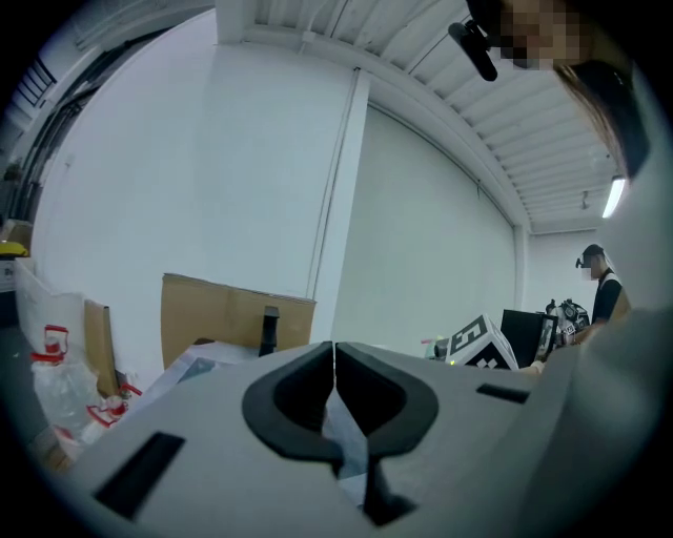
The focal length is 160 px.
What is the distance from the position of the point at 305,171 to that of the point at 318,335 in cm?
72.2

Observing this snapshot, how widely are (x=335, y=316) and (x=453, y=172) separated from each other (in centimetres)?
194.7

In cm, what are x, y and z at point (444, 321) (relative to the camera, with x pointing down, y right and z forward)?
(50.0, 98.6, 122.5)

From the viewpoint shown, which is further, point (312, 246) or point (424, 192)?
point (424, 192)

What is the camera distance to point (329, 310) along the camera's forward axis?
640mm

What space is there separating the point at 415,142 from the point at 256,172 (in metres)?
1.479

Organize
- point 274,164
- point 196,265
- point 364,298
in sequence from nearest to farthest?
point 196,265
point 274,164
point 364,298

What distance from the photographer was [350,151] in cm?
69.6

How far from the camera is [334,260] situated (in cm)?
65.3

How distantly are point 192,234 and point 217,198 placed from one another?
175mm

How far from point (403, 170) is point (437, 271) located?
2.854 ft

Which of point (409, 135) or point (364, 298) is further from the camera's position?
point (409, 135)

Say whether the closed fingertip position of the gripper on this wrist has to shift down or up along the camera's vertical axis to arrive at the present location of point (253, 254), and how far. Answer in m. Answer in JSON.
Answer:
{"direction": "up", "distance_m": 0.097}

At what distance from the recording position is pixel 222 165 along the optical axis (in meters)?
0.525

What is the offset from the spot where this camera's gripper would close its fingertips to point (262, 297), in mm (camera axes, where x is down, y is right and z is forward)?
(65, -277, 439)

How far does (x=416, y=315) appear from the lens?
109.6cm

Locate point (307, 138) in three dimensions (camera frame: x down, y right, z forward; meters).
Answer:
(-0.637, -0.137, 0.656)

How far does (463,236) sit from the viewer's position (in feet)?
4.437

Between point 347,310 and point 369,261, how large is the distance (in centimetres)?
32.6

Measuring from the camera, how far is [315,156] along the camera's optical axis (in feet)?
2.194

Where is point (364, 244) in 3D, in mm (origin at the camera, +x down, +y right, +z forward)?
(-132, 177, 944)

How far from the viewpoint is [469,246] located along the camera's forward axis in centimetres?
139.8

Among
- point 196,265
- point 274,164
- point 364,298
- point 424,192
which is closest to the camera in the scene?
point 196,265

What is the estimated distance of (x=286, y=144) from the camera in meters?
0.621

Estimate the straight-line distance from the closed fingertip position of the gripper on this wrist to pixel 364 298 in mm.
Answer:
858

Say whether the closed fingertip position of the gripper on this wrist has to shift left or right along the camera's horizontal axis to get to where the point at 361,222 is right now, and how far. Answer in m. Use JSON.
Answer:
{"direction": "right", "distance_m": 0.151}
